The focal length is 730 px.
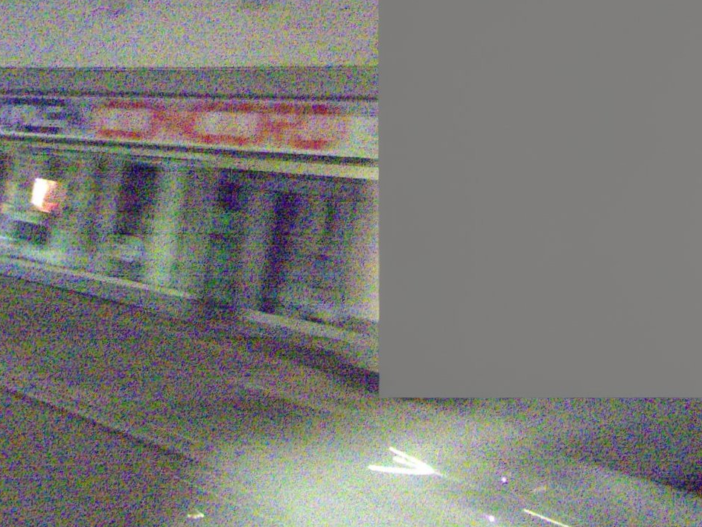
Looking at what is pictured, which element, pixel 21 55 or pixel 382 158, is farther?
pixel 21 55

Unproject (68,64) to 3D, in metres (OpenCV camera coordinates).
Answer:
(-4.00, -2.76, 11.10)

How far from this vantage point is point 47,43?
37.6 feet

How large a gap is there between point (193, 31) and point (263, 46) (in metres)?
1.25

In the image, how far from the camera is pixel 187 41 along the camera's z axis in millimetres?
9860

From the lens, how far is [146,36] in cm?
1026

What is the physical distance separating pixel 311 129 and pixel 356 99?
761 millimetres

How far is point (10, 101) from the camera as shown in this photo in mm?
14087

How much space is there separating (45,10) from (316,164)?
481 cm

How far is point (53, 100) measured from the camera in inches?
526

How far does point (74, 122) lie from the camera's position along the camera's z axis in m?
13.0

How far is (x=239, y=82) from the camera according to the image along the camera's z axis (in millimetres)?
10040

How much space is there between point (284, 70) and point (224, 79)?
1412 millimetres

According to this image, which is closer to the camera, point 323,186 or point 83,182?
point 323,186

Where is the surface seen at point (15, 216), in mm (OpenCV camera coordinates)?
(-5975, -828, 14140)

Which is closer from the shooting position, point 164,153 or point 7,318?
point 7,318

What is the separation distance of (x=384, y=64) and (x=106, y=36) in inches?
188

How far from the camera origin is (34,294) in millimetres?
11894

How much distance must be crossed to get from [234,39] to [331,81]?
54.5 inches

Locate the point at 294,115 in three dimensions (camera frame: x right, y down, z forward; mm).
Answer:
(-764, -1998, 10400)

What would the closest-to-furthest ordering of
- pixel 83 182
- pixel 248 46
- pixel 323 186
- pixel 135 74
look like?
pixel 248 46
pixel 135 74
pixel 323 186
pixel 83 182

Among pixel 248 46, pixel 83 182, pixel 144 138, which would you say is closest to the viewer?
pixel 248 46

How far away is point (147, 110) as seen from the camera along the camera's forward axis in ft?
39.6
